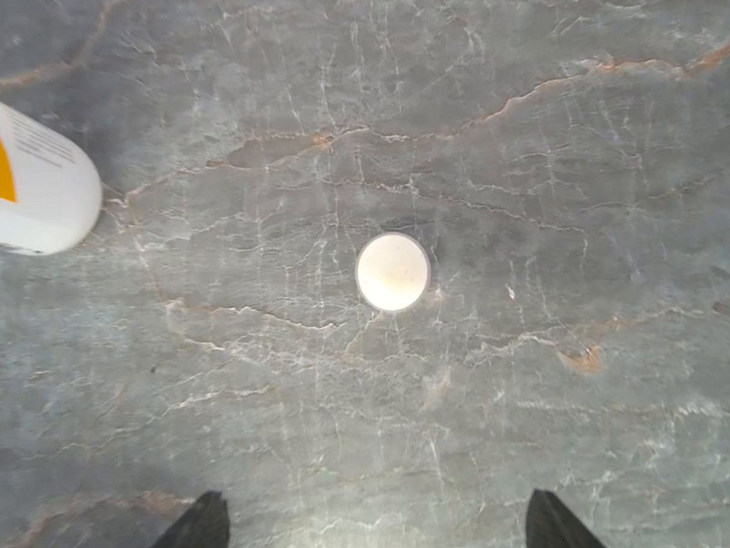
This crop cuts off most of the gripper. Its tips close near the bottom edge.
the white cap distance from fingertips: 13.3 centimetres.
